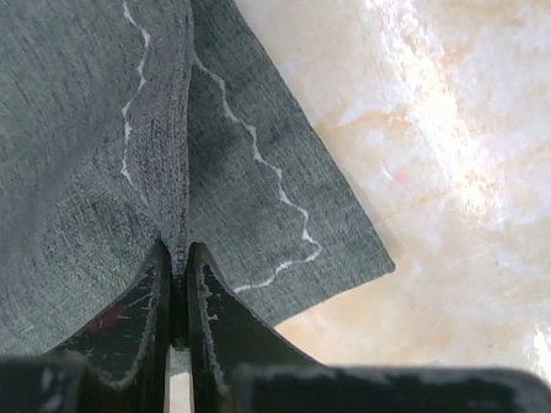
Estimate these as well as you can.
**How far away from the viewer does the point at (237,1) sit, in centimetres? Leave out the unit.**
18.4

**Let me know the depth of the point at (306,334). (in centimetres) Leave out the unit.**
23.4

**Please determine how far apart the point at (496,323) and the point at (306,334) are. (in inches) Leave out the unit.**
2.9

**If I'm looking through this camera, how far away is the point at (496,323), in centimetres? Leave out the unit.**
22.8

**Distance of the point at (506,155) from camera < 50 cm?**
yes

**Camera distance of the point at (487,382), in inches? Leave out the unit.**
1.4

